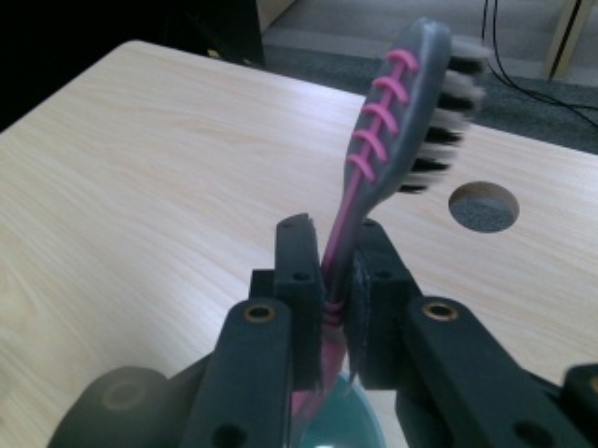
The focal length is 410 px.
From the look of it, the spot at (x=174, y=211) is 37 cm from the camera.
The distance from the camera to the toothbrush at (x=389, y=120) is 8 cm.
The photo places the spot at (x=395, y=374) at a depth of 8 cm.
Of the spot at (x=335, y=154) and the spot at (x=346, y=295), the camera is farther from the spot at (x=335, y=154).
